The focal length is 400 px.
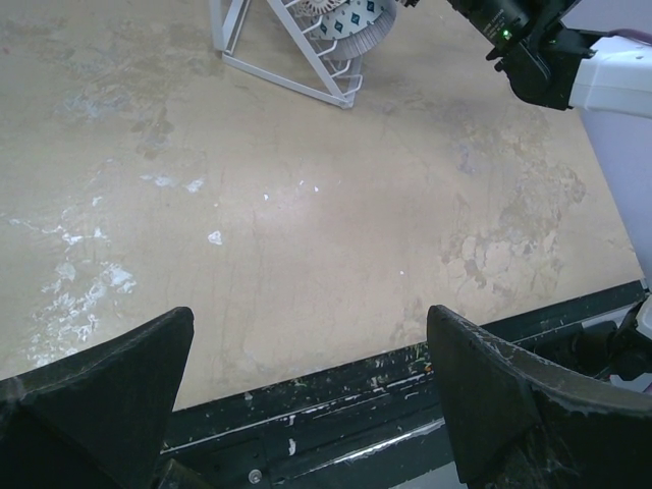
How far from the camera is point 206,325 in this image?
1.448 feet

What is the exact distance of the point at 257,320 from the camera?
1.520ft

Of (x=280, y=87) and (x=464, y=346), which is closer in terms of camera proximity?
(x=464, y=346)

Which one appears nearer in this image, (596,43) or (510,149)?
(596,43)

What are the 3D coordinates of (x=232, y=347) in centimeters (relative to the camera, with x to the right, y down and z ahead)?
(-11.0, 11.2, 44.5)

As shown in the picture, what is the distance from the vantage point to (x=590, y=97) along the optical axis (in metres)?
0.382

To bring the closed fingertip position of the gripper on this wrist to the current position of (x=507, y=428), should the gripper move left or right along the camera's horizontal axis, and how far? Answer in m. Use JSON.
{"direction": "right", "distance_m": 0.045}

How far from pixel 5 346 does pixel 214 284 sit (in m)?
0.200

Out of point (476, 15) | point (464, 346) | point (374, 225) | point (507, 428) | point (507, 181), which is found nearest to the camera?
point (507, 428)

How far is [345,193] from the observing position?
555 mm

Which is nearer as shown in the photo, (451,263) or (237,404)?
(237,404)

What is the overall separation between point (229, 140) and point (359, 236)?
21.3cm

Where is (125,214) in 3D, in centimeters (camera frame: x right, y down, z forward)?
(-23.1, -3.8, 44.2)

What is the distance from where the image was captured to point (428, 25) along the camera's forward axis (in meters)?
0.721

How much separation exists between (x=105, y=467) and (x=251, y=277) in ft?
1.272

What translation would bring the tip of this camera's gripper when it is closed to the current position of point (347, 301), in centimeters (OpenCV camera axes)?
(3.0, 4.3, 36.3)

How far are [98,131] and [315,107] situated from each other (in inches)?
11.19

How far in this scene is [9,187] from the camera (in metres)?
0.408

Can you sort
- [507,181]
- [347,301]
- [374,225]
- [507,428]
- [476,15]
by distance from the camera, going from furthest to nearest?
[507,181] → [374,225] → [347,301] → [476,15] → [507,428]

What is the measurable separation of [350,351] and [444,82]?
0.497 meters

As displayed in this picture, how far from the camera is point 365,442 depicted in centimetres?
46.3

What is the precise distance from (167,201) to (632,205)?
2.810ft

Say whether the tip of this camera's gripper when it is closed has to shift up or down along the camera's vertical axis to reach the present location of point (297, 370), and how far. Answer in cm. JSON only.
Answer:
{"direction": "down", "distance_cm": 11.8}

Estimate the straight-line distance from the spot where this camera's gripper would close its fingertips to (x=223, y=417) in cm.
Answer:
33.6

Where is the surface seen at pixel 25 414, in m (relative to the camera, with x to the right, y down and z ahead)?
(-0.052, 0.028, 0.066)

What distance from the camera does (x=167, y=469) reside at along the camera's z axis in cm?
30.9

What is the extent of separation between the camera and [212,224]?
1.557 feet
